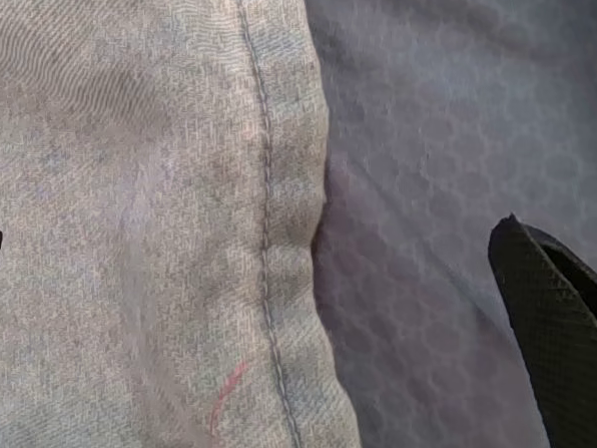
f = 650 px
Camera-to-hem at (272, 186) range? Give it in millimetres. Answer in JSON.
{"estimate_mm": 144}
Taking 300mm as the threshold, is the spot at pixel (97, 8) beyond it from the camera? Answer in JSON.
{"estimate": false}
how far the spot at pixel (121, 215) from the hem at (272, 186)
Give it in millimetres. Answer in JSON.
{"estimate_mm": 38}
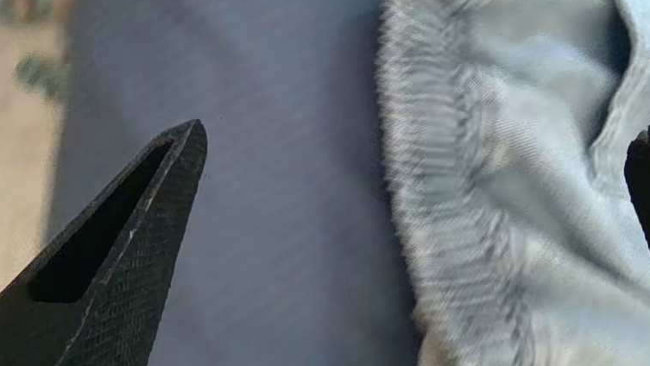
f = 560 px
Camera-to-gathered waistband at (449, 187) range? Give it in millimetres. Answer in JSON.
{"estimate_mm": 244}
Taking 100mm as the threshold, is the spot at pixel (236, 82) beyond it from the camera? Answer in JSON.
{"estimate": true}
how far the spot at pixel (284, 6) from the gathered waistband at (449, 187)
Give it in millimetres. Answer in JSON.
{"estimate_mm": 113}
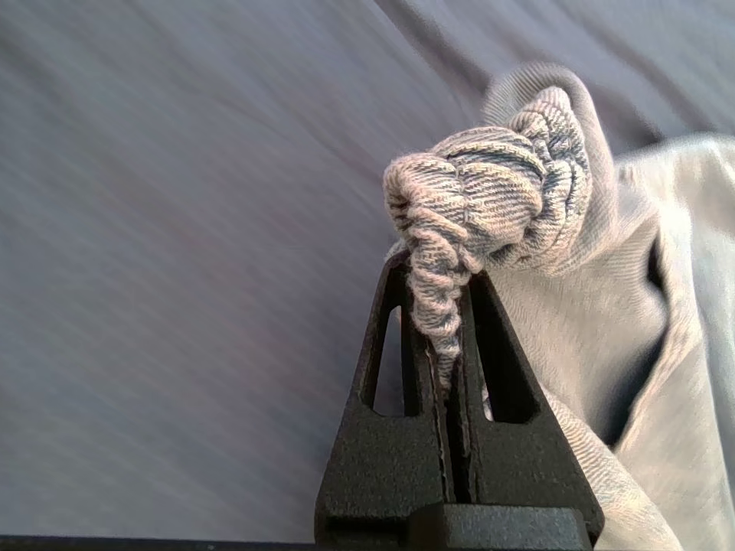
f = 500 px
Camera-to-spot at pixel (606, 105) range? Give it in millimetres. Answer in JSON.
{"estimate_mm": 320}
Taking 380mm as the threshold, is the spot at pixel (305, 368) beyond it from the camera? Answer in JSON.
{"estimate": false}
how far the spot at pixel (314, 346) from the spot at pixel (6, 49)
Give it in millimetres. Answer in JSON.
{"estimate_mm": 168}
